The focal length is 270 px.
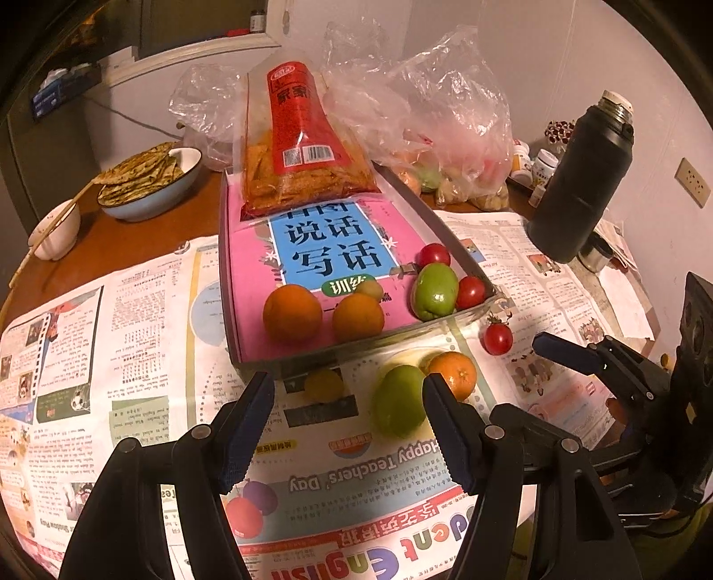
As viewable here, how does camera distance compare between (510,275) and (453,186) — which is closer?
(510,275)

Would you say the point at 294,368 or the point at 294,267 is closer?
the point at 294,368

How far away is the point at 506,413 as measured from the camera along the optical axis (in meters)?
0.12

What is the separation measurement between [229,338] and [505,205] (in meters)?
0.45

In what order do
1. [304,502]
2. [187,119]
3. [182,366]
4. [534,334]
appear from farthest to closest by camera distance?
1. [187,119]
2. [534,334]
3. [182,366]
4. [304,502]

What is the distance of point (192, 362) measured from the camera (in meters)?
0.19

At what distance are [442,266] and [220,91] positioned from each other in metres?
0.44

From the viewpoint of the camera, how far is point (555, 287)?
309mm

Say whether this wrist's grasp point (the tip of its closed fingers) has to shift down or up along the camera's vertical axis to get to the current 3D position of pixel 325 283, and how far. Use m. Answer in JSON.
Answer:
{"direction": "up", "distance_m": 0.054}

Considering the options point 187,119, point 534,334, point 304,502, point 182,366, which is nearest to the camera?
point 304,502

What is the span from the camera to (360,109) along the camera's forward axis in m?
0.28

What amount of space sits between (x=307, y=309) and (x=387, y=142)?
10.61 inches

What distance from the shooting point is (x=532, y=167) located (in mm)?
468

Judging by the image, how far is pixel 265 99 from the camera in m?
0.27

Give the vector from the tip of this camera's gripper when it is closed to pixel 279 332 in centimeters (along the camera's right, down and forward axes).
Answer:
(-4.9, -1.6, 5.2)

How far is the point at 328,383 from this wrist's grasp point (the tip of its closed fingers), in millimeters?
56

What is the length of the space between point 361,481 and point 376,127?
14.50 inches

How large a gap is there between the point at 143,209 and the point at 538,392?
507 mm

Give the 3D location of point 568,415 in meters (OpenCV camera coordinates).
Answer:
(0.217, 0.110, 0.194)

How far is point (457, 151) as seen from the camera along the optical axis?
0.32m

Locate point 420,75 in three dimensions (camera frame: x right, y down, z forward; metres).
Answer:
(0.089, -0.299, 0.257)

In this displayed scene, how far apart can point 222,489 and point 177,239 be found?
1.027 feet

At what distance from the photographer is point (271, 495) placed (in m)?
0.14

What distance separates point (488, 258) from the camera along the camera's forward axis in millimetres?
310

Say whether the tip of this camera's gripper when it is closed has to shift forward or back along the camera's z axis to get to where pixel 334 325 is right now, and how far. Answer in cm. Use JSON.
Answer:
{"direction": "forward", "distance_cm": 6.8}

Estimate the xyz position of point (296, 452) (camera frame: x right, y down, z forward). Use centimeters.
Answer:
(-3.7, 10.0, 16.6)

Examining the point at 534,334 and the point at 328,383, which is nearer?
the point at 328,383
